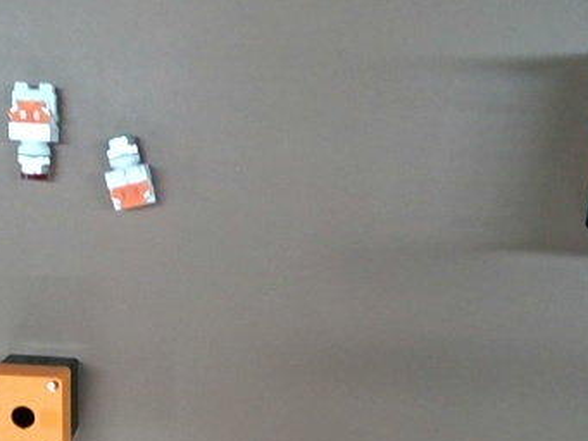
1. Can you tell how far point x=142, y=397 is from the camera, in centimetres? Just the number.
63.1
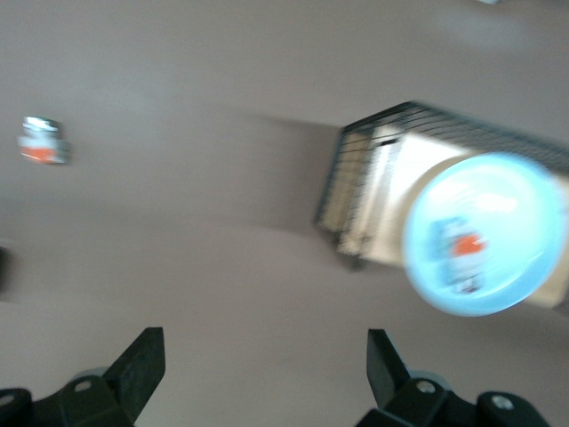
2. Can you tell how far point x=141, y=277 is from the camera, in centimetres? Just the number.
56.1
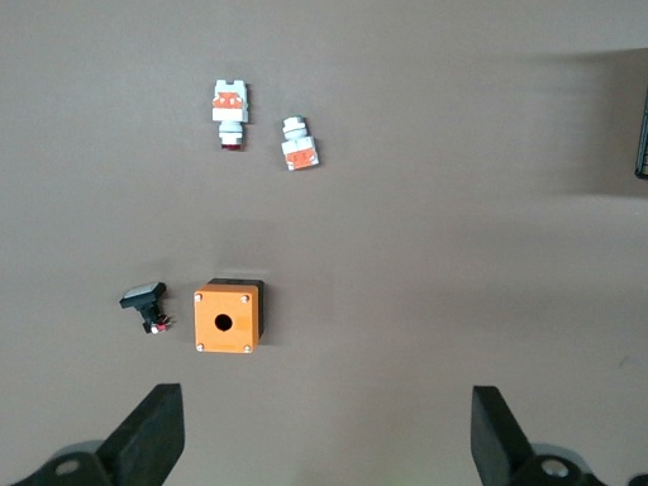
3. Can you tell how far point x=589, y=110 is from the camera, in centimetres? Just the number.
57.8
